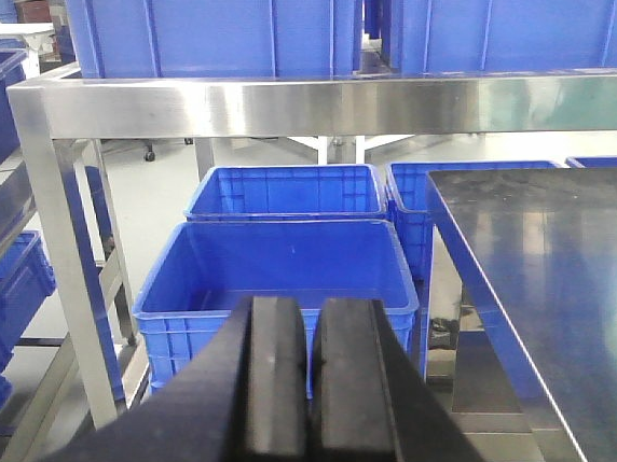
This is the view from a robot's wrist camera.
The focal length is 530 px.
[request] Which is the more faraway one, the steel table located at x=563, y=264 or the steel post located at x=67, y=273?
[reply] The steel post
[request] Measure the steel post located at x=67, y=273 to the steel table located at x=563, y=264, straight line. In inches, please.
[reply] 21 inches
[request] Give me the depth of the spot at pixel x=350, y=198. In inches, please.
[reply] 53 inches
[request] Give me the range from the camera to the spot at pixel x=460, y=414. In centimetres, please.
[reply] 78 centimetres
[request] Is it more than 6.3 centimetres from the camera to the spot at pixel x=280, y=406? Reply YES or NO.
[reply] YES
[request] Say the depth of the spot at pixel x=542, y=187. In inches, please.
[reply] 22 inches
